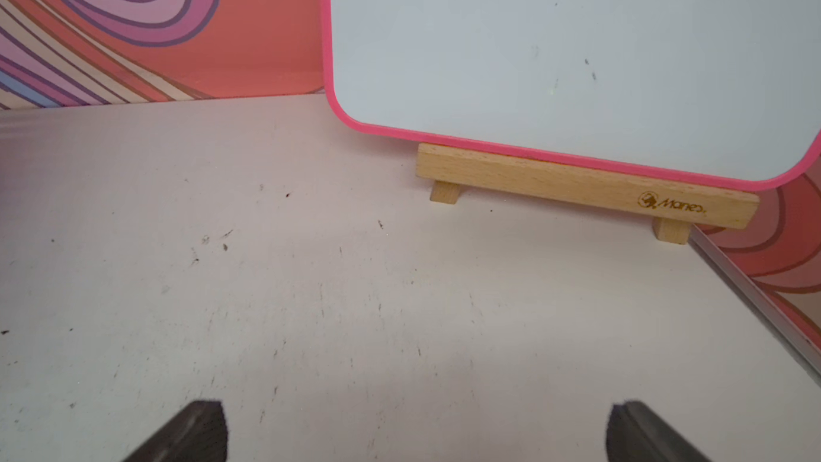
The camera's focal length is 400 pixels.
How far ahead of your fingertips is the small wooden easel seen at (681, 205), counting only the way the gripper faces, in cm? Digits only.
15.1
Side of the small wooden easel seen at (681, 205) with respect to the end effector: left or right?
right
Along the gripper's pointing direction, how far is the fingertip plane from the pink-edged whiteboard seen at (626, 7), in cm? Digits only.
16.0
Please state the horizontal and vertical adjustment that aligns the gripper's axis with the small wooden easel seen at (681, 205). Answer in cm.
15.1 to the right, 2.2 down
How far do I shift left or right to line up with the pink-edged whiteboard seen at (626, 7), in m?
0.100 to the right
